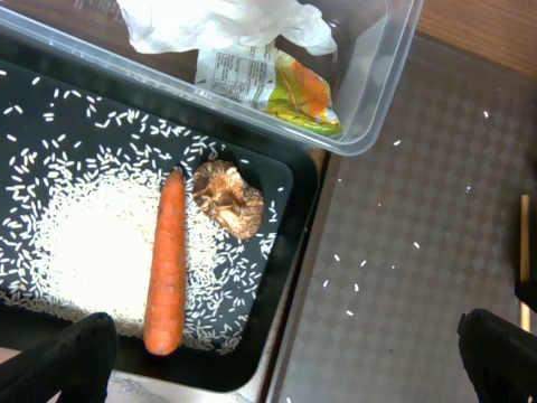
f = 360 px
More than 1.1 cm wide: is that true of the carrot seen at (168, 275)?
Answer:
Yep
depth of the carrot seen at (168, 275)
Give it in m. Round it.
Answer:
0.26 m
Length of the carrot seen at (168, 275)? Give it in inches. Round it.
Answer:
5 in
